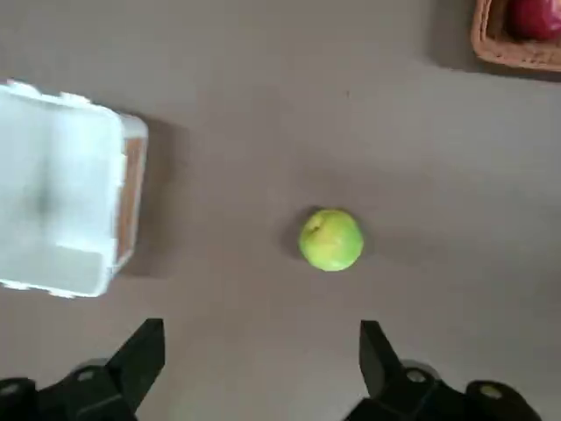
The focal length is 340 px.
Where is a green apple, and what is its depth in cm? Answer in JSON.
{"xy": [330, 239], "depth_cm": 42.9}
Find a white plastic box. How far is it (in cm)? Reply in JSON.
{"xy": [52, 189], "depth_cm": 45.5}
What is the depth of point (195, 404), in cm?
55.3
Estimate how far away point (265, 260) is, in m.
0.49
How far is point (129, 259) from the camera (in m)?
0.48
